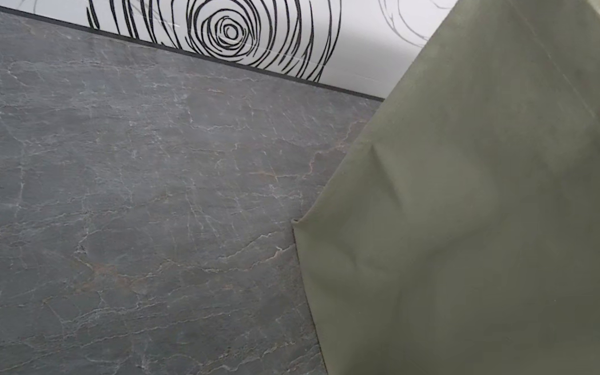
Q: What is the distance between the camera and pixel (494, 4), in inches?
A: about 7.4 inches
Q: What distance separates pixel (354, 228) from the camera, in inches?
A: about 12.3 inches
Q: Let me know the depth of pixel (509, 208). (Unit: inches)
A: about 7.7 inches
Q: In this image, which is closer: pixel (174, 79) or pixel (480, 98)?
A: pixel (480, 98)
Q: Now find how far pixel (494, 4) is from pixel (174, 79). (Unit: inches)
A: about 15.1 inches
